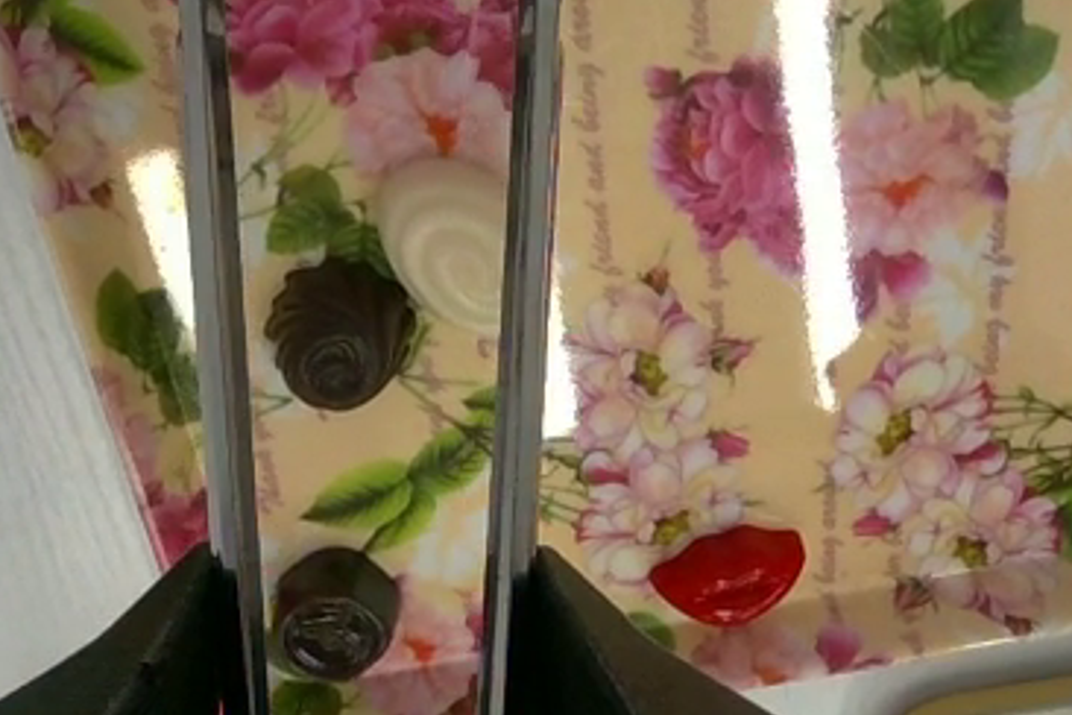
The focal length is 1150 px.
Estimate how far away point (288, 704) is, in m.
0.266
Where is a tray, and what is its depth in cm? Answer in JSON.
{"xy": [894, 186], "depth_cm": 21.8}
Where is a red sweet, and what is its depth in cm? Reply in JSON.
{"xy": [730, 575], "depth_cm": 24.8}
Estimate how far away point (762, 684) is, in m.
0.254
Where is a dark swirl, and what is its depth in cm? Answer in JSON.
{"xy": [341, 323], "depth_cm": 21.5}
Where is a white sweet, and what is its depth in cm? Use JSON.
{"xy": [437, 206], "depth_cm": 20.9}
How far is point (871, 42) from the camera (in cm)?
20.6
